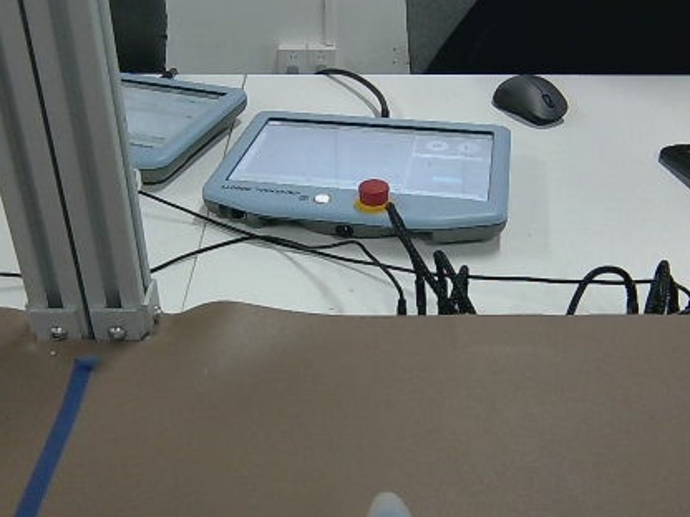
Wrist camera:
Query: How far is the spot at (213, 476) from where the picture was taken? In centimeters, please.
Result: Approximately 36.6 cm.
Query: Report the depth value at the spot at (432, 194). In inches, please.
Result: Estimated at 29.4 in.
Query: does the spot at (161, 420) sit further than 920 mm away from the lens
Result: No
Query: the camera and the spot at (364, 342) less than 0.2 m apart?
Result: No
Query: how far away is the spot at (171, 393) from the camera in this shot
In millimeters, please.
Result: That's 410 mm.
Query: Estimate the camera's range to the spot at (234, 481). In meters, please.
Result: Maybe 0.363 m.
